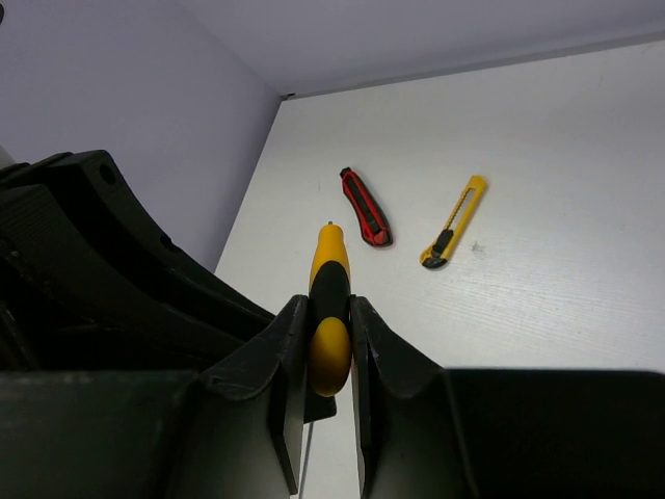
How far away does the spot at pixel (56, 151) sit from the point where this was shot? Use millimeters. The camera is 591 mm from the spot at pixel (56, 151).
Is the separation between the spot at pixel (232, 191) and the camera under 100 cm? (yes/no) yes
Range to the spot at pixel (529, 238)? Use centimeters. About 43.9 cm.
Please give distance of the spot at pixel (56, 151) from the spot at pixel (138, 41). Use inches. Somewhere around 8.7 in.
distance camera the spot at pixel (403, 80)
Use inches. Roughly 25.5 in.
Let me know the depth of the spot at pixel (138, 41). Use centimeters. It's roughly 65.1 cm from the lens.
